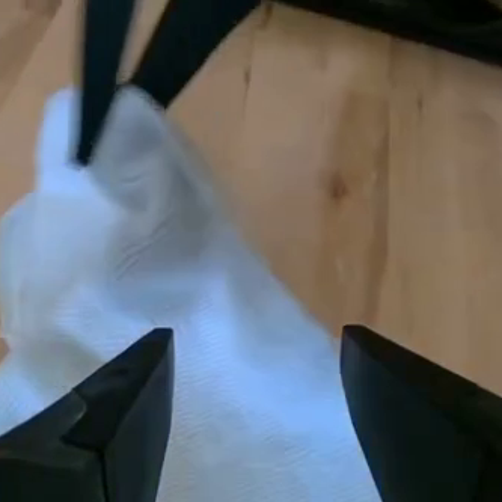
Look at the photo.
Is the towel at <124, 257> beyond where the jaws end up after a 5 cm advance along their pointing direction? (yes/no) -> Yes.
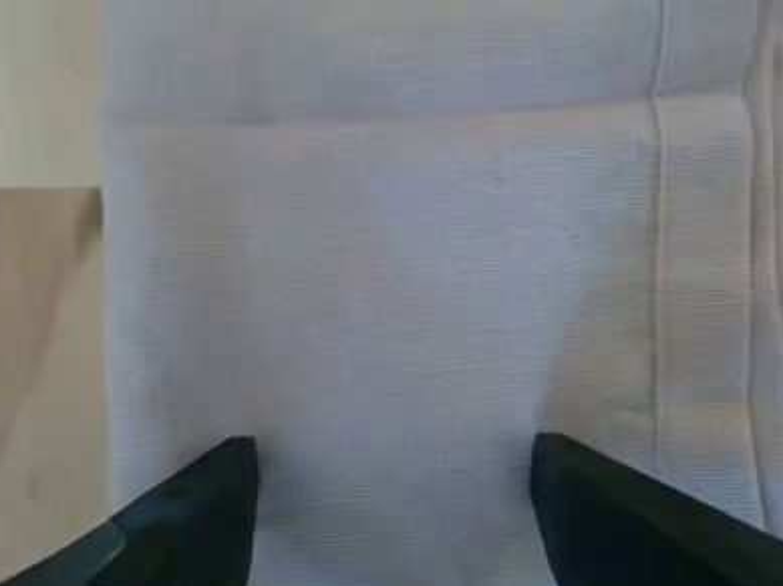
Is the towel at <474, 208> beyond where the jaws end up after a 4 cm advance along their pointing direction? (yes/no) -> No.
